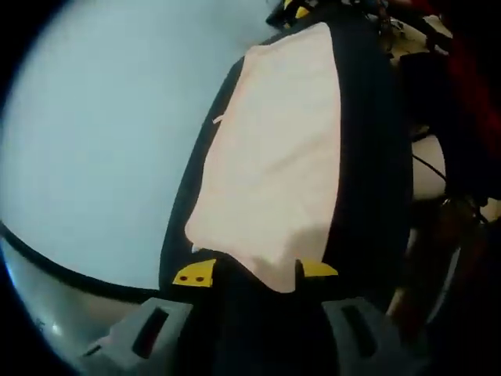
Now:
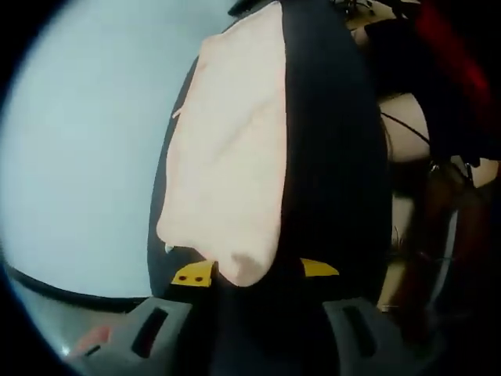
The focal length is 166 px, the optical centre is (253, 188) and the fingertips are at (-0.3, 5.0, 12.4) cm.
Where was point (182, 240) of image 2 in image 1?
[214, 244]
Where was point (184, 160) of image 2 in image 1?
[221, 168]
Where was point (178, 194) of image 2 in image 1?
[212, 200]
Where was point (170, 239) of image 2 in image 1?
[199, 241]
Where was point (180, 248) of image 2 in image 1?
[209, 251]
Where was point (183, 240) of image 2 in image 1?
[217, 244]
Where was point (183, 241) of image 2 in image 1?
[216, 246]
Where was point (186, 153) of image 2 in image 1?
[225, 162]
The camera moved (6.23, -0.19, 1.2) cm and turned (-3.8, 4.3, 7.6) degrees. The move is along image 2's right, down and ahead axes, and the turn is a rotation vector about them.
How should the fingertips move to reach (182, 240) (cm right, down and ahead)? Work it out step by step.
Match in image 1: (214, 244)
Lens distortion: too large to triangulate
Depth by eye ≈ 26.9 cm
Right of the camera ≈ -13.0 cm
Down from the camera ≈ 9.4 cm
From the fingertips = (right, down, depth) - fingertips = (-13.0, 9.4, 26.9) - (-0.3, 5.0, 12.4) = (-12.7, 4.4, 14.5) cm
If I closed now, would that point be between the fingertips? no
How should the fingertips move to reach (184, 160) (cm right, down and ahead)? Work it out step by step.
Match in image 1: (221, 168)
Lens distortion: too large to triangulate
Depth by eye ≈ 32.0 cm
Right of the camera ≈ -14.4 cm
Down from the camera ≈ -5.9 cm
From the fingertips = (right, down, depth) - fingertips = (-14.4, -5.9, 32.0) - (-0.3, 5.0, 12.4) = (-14.1, -10.9, 19.6) cm
If I closed now, would that point be between the fingertips? no
